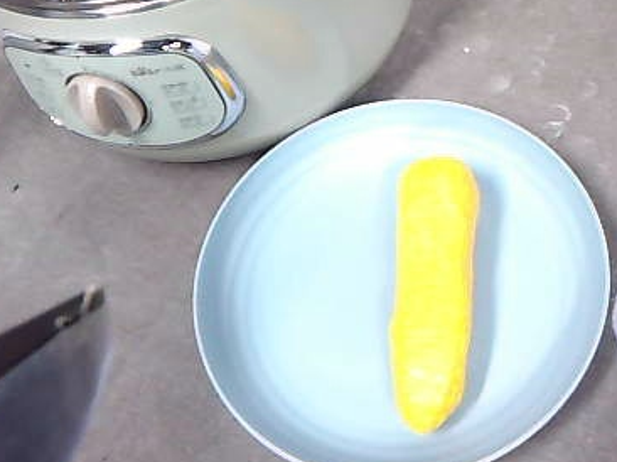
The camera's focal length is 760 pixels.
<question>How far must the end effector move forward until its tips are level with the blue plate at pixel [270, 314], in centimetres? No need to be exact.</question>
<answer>21 cm</answer>
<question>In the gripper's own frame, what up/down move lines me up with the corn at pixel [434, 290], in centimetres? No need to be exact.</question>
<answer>Down: 10 cm</answer>
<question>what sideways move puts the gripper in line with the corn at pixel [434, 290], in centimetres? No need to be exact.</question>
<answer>Right: 3 cm</answer>
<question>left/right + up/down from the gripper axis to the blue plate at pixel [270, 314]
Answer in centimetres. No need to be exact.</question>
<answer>Left: 5 cm and down: 14 cm</answer>
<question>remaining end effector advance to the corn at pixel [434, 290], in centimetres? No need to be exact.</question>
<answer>18 cm</answer>
